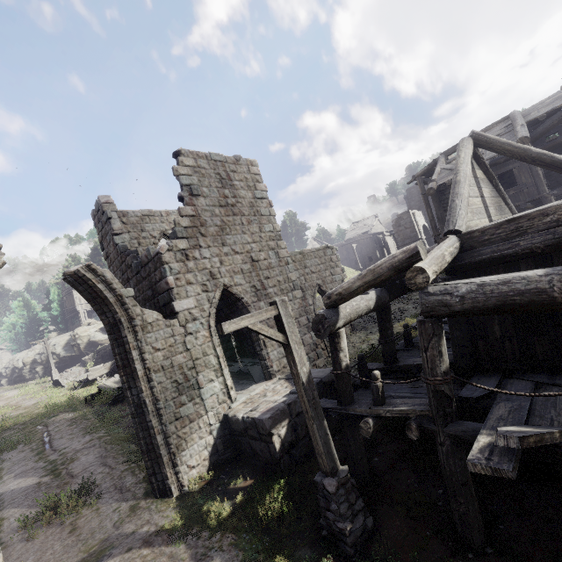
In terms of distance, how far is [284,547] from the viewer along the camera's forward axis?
5500mm

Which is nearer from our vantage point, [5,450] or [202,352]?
[202,352]

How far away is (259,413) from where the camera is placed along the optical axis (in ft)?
26.5

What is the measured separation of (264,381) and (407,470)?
5.64 m

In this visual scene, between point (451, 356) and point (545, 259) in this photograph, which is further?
point (451, 356)

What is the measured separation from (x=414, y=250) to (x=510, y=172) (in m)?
20.5

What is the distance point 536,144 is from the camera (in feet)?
64.6

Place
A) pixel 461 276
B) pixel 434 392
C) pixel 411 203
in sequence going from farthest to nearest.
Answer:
pixel 411 203, pixel 461 276, pixel 434 392

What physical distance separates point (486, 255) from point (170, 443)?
9155 mm

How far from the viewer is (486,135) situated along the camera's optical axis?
9.36 m

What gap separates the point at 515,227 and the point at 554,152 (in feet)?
61.3

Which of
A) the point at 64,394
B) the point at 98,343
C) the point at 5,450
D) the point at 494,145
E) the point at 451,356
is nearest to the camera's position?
the point at 451,356

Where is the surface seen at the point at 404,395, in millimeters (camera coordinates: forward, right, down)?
(6277, 2756, 2560)

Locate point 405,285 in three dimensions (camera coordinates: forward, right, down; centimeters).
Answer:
(894, 395, 15)

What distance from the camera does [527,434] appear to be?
350 cm

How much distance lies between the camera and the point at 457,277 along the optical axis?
6320mm

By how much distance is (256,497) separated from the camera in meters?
6.32

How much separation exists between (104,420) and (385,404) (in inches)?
586

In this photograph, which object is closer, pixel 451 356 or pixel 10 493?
pixel 451 356

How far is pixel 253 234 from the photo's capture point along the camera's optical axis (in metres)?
12.3

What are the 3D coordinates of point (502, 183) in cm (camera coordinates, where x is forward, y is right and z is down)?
(1952, 1540, -680)

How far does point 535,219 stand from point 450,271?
1741 mm

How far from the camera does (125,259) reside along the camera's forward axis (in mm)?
11711
